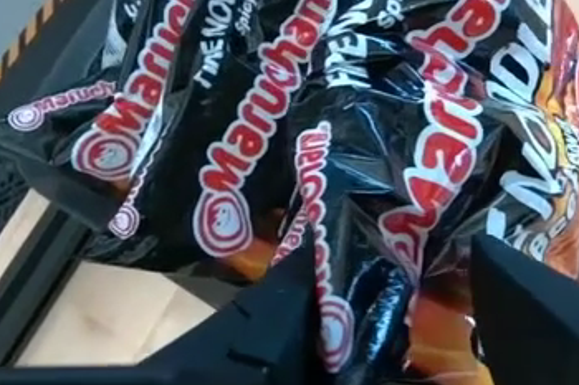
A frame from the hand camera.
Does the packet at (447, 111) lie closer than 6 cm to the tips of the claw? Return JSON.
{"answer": true}
